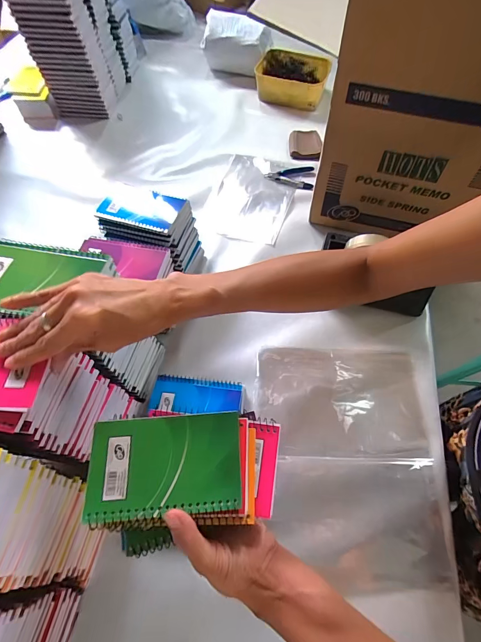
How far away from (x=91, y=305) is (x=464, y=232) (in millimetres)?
305

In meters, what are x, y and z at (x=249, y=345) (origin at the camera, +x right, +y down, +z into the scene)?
(0.020, 0.043, 0.561)

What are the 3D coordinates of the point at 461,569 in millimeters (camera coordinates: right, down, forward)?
(323, 362, 438)

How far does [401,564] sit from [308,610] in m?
0.224

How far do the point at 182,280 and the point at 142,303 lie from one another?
0.150 ft

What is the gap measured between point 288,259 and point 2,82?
119.9cm

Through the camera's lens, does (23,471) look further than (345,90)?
No

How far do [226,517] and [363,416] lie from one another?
294 millimetres

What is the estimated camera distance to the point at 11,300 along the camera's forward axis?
0.995ft

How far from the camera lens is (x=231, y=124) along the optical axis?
94.7 cm

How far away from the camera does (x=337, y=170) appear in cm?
57.6

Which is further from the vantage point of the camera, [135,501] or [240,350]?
[240,350]

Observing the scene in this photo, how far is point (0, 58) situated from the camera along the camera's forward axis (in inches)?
41.15

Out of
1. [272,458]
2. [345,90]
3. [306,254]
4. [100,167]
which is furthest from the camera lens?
[100,167]

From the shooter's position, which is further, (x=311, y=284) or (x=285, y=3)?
(x=285, y=3)

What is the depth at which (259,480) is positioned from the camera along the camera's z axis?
0.992 ft

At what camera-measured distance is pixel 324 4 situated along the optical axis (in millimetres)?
607

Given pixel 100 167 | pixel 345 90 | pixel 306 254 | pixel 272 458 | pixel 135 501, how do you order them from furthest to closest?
pixel 100 167
pixel 345 90
pixel 306 254
pixel 272 458
pixel 135 501

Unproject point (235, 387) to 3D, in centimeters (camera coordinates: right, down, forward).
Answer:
(-0.4, 10.3, 49.7)

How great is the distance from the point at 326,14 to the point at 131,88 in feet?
2.036

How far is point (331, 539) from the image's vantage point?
40.3 cm

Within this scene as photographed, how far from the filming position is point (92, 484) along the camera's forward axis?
11.48 inches

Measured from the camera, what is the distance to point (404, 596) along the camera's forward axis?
0.374 meters
